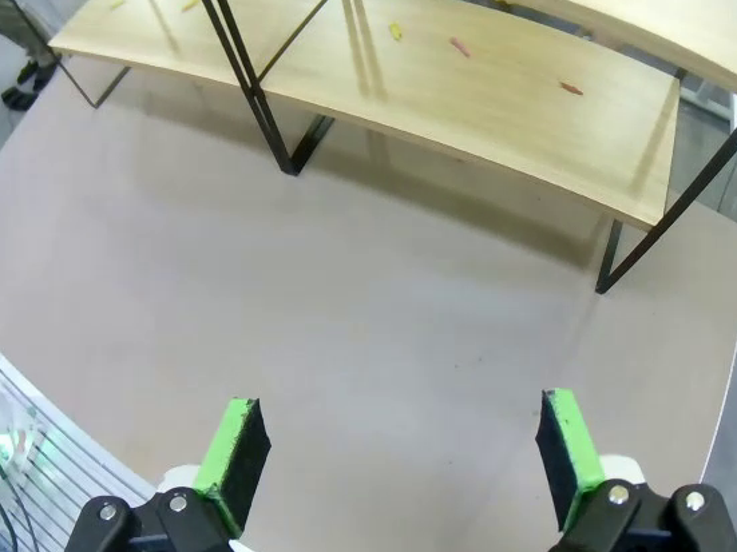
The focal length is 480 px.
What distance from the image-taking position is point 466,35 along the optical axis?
0.442 metres

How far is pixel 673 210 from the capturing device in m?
0.317

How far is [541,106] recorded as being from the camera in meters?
0.402

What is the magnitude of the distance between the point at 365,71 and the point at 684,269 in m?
0.432

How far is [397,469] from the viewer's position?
463 mm

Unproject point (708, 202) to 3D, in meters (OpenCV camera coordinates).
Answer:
(1.142, -0.247, 1.330)

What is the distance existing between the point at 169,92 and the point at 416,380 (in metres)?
0.566

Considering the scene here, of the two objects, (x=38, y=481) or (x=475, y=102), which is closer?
(x=475, y=102)

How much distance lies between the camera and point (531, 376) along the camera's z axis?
47.9 cm

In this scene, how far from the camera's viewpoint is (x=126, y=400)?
51.7 centimetres

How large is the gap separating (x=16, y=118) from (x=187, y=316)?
2252 millimetres

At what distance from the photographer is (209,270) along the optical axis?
56.1 centimetres

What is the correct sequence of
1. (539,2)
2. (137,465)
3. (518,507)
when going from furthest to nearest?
1. (137,465)
2. (518,507)
3. (539,2)

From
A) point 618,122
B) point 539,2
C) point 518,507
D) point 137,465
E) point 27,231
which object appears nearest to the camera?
point 539,2

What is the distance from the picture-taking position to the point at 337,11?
0.475 meters

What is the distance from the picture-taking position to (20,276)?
23.45 inches

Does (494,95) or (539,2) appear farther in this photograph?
(494,95)

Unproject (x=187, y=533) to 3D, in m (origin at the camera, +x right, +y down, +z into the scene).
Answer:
(-0.035, 0.050, 0.080)

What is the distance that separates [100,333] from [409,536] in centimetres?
44.0

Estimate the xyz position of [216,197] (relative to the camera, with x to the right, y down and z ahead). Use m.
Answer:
(-0.197, -0.101, 0.596)

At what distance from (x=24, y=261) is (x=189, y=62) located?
408 millimetres

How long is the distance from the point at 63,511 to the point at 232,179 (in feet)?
1.971

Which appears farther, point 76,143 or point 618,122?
point 76,143
